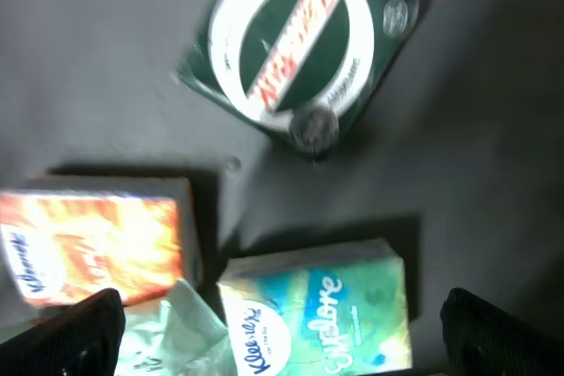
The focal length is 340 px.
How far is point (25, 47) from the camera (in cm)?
14.2
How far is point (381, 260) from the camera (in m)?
0.132
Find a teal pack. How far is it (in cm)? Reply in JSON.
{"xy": [314, 301], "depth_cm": 13.3}
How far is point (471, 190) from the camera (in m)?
0.151
